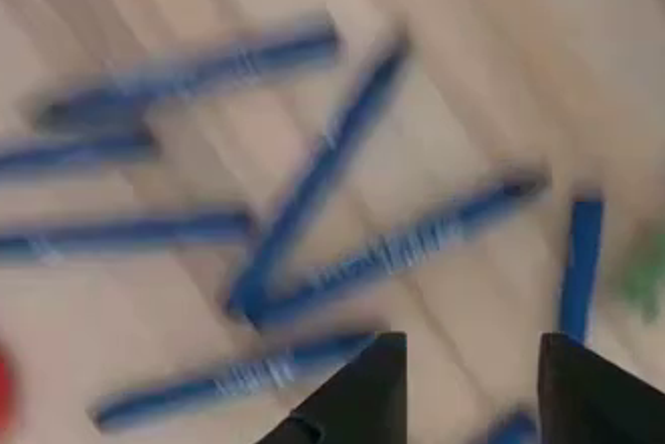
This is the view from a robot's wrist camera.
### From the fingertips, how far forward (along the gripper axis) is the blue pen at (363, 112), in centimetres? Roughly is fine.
The fingertips would come level with the blue pen at (363, 112) after a forward move of 7 cm.

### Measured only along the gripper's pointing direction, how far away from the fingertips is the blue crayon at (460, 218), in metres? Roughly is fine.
Measured along the approach axis, the fingertips are short of the blue crayon at (460, 218) by 0.07 m.

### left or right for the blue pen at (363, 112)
Relative to my fingers, the blue pen at (363, 112) is on my left.

